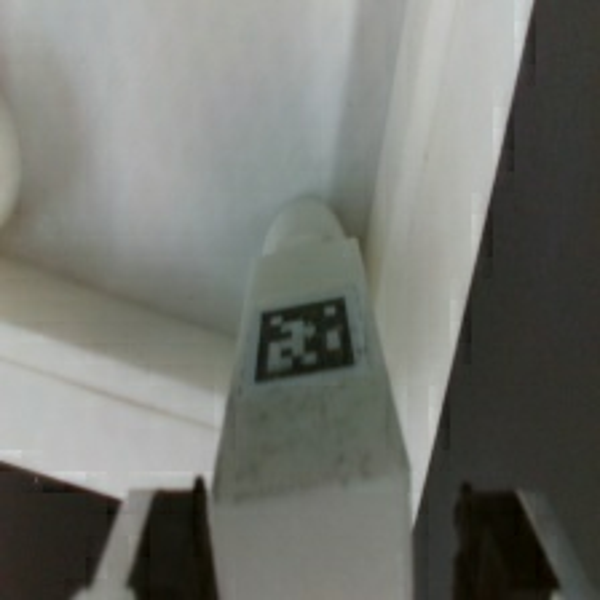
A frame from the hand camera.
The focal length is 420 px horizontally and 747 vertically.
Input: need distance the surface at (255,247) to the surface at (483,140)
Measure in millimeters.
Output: ~77 mm
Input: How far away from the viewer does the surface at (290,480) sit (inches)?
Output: Depth: 2.5 in.
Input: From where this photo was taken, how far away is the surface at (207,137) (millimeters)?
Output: About 145 mm from the camera.
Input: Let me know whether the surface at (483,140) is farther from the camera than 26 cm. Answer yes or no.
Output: No.
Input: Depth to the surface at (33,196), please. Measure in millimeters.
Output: Somewhere near 147 mm.
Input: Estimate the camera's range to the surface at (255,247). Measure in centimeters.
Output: Approximately 15.2 cm.
